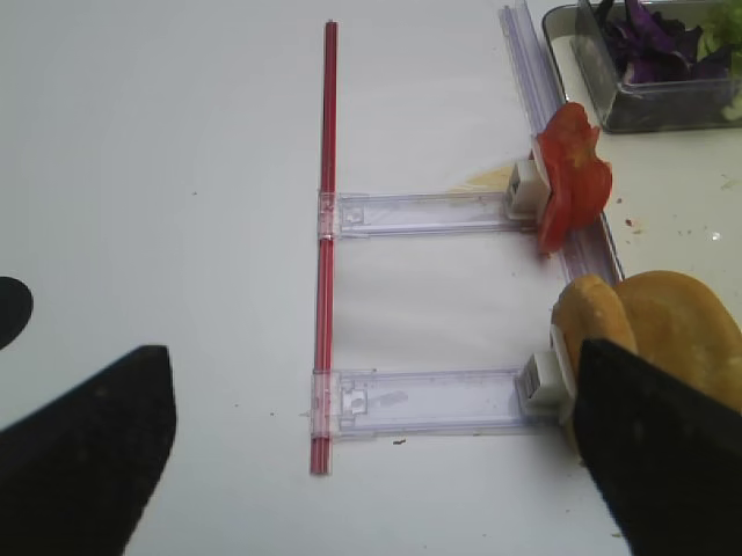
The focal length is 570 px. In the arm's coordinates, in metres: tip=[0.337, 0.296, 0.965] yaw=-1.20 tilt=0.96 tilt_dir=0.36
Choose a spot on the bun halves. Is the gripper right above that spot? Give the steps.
Bun halves: pixel (661, 326)
Going straight down, the gripper lands at: (369, 528)
Gap right in the picture: about 0.143 m
Gap up in the picture: about 0.078 m
Picture right, in the arm's axes = (cos(yaw), sin(yaw)) = (cos(-1.20), sin(-1.20)) = (0.362, -0.932)
Picture up, in the arm's axes = (-sin(yaw), cos(yaw)) = (0.932, 0.362)
Move = gap right * picture right + gap up * picture up = 0.143 * (0.362, -0.932) + 0.078 * (0.932, 0.362) = (0.124, -0.105) m
Target = tip + move = (0.337, 0.296) + (0.124, -0.105) = (0.461, 0.191) m
Distance to move = sqrt(0.124^2 + (-0.105)^2) = 0.162 m
Lined up (within 0.02 m)? 0.162 >= 0.02, so no
